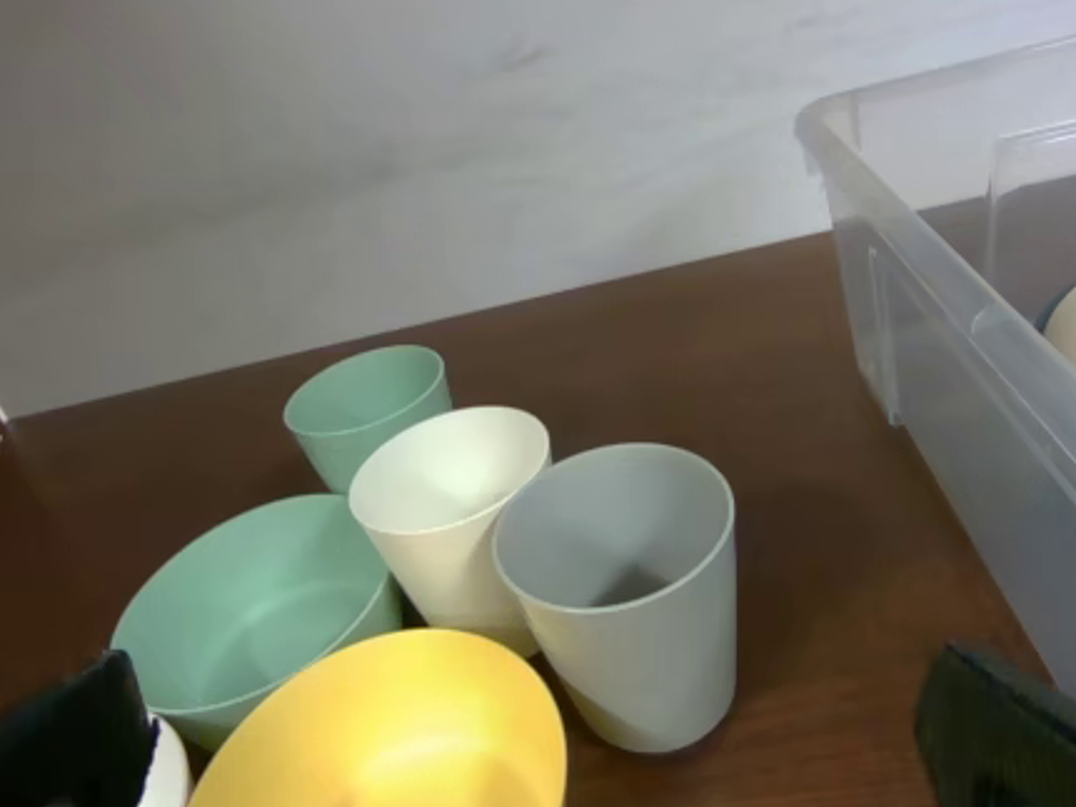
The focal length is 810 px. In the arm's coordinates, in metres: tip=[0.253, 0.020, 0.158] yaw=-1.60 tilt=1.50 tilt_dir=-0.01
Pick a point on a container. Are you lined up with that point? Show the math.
Container: pixel (1014, 163)
Spot straight below the gripper: below the image
Offset right in the image ≈ 0.220 m
Offset up in the image ≈ 0.340 m
Image right, in the arm's axes = (cos(yaw), sin(yaw)) = (cos(-1.60), sin(-1.60)) = (-0.029, -1.000)
Image up, in the arm's axes = (-sin(yaw), cos(yaw)) = (1.000, -0.029)
Move = offset right × image right + offset up × image up = 0.220 × (-0.029, -1.000) + 0.340 × (1.000, -0.029) = (0.334, -0.230) m
Goal = tip + move = (0.253, 0.020) + (0.334, -0.230) = (0.587, -0.210) m
Distance to move = √(0.334² + (-0.230)²) = 0.406 m
Lined up (within 0.02 m)? 0.406 ≥ 0.02, so no
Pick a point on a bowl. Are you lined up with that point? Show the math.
Bowl: pixel (398, 753)
Spot straight below the gripper: below the image
Offset right in the image ≈ -0.095 m
Offset up in the image ≈ 0.122 m
Image right, in the arm's axes = (cos(yaw), sin(yaw)) = (cos(-1.60), sin(-1.60)) = (-0.029, -1.000)
Image up, in the arm's axes = (-sin(yaw), cos(yaw)) = (1.000, -0.029)
Move = offset right × image right + offset up × image up = -0.095 × (-0.029, -1.000) + 0.122 × (1.000, -0.029) = (0.125, 0.091) m
Goal = tip + move = (0.253, 0.020) + (0.125, 0.091) = (0.378, 0.111) m
Distance to move = √(0.125² + 0.091²) = 0.155 m
Lined up (within 0.02 m)? 0.155 ≥ 0.02, so no
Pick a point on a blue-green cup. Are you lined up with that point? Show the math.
Blue-green cup: pixel (380, 391)
Spot straight below the gripper: below the image
Offset right in the image ≈ -0.111 m
Offset up in the image ≈ 0.291 m
Image right, in the arm's axes = (cos(yaw), sin(yaw)) = (cos(-1.60), sin(-1.60)) = (-0.029, -1.000)
Image up, in the arm's axes = (-sin(yaw), cos(yaw)) = (1.000, -0.029)
Move = offset right × image right + offset up × image up = -0.111 × (-0.029, -1.000) + 0.291 × (1.000, -0.029) = (0.294, 0.103) m
Goal = tip + move = (0.253, 0.020) + (0.294, 0.103) = (0.547, 0.123) m
Distance to move = √(0.294² + 0.103²) = 0.312 m
Lined up (within 0.02 m)? 0.312 ≥ 0.02, so no
